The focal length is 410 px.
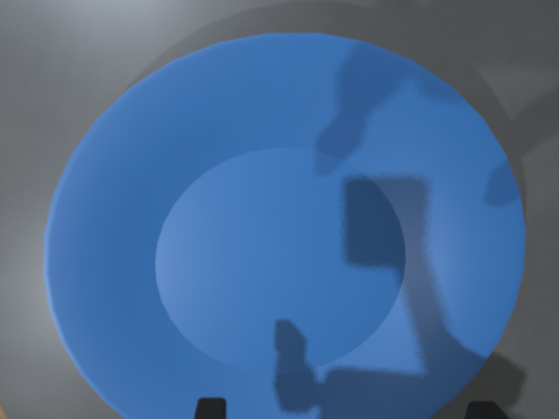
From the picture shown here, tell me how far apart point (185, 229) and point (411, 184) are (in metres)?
0.108

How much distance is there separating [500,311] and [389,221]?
0.220ft

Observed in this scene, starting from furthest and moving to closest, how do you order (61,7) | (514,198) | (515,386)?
(515,386), (514,198), (61,7)

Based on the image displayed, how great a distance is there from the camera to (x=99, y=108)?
0.583 ft

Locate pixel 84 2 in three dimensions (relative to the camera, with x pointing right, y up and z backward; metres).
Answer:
(-0.081, 0.085, -0.164)

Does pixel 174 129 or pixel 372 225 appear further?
pixel 372 225

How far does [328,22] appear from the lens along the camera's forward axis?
17.7cm

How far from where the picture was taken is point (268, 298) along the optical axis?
212 millimetres

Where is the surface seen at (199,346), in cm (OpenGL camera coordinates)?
(-4.3, -7.3, -21.8)

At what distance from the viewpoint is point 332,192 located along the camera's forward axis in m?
0.197

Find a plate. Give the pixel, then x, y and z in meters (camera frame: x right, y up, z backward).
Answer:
[284, 236], at (0.002, -0.013, -0.202)

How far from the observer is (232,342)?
0.219m

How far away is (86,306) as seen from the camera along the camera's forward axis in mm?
189

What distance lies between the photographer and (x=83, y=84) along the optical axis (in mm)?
174

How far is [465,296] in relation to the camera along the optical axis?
210 mm

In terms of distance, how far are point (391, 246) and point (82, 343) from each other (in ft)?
0.521

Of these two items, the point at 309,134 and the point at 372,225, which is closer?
the point at 309,134

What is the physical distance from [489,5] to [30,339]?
272 mm
